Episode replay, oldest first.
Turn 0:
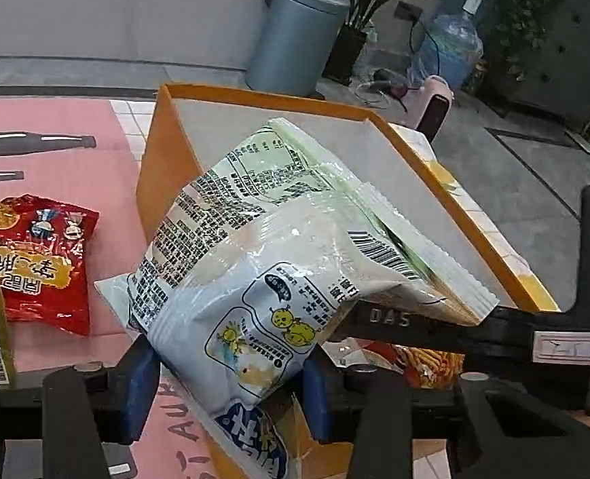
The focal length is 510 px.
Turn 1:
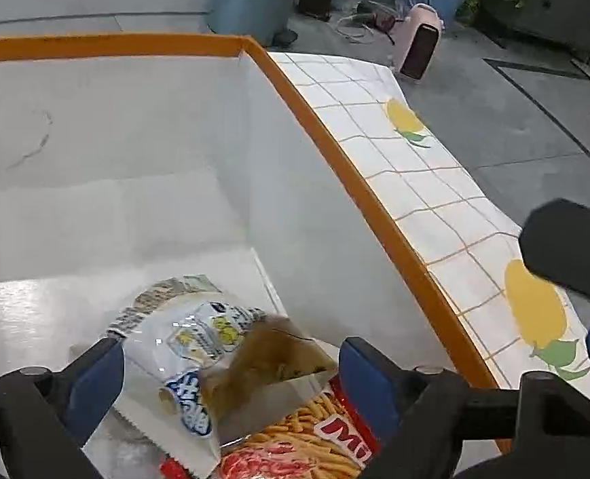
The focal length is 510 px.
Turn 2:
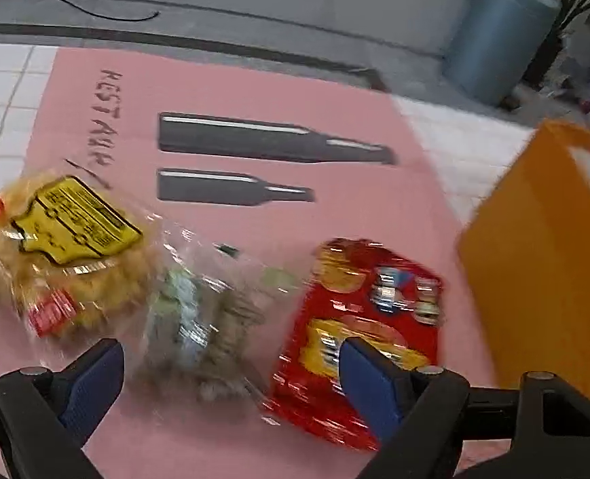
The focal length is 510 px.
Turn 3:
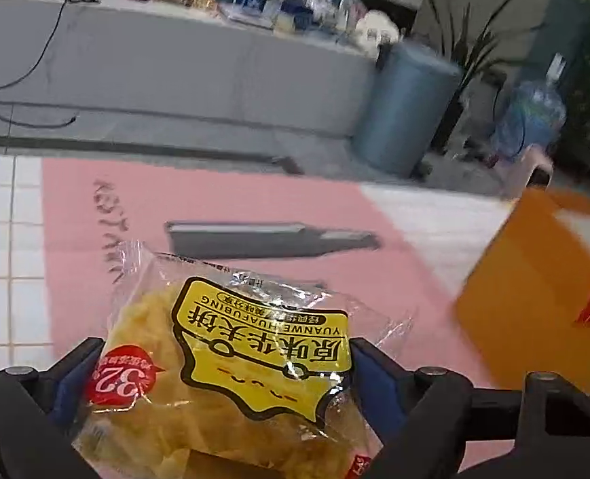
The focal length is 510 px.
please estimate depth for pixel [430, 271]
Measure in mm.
From the viewpoint of this photo, pixel [430, 271] is 402 mm away.
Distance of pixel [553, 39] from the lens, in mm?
Pixel [553, 39] has a depth from the camera of 2150 mm.
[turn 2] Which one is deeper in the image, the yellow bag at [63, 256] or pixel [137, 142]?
Given pixel [137, 142] and the yellow bag at [63, 256], the farther one from the lens is pixel [137, 142].
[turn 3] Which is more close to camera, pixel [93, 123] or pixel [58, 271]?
In the depth comparison of pixel [93, 123] and pixel [58, 271], the closer one is pixel [58, 271].
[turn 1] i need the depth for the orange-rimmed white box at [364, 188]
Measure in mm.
From the look of it, the orange-rimmed white box at [364, 188] is 222 mm from the camera.
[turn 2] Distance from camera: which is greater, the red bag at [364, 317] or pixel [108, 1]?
Of the red bag at [364, 317] and pixel [108, 1], the camera is farther from pixel [108, 1].
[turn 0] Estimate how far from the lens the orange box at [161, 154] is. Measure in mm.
The camera sees the orange box at [161, 154] at a depth of 355 mm.
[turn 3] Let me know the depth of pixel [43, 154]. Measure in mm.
From the look of it, pixel [43, 154] is 1067 mm from the camera.
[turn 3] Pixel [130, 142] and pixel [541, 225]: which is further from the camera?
Of the two, pixel [130, 142] and pixel [541, 225], the farther is pixel [130, 142].
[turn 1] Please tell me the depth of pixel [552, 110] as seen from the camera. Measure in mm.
Seen from the camera, pixel [552, 110] lies at a depth of 1913 mm.
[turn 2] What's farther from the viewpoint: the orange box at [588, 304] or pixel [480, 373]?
Measured from the camera, the farther of the orange box at [588, 304] and pixel [480, 373] is pixel [480, 373].
